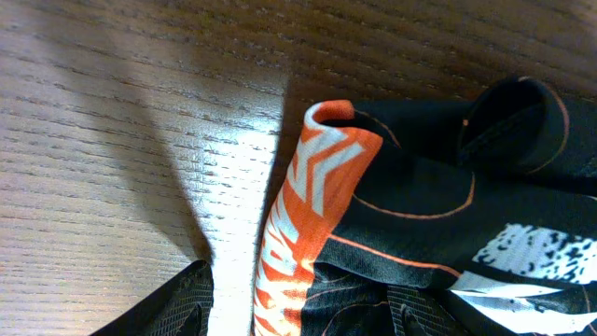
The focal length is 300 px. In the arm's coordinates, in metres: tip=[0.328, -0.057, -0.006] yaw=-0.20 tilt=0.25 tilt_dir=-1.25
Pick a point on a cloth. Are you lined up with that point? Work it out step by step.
Cloth: at (430, 237)
Where the gripper would land: (297, 275)
Error right in the image ~ 0.026 m
Error up in the image ~ 0.036 m
Image right, in the arm's axes = (cos(yaw), sin(yaw)) = (cos(-0.20), sin(-0.20)) = (0.980, -0.199)
Image up, in the arm's axes = (-sin(yaw), cos(yaw)) = (0.199, 0.980)
Move = error right * image right + error up * image up = 0.026 * (0.980, -0.199) + 0.036 * (0.199, 0.980) = (0.033, 0.030) m
Goal = tip + move = (0.328, -0.057) + (0.033, 0.030) = (0.361, -0.027) m
Length of the move = sqrt(0.033**2 + 0.030**2) = 0.045 m
Lined up (within 0.02 m)? 0.045 >= 0.02, so no
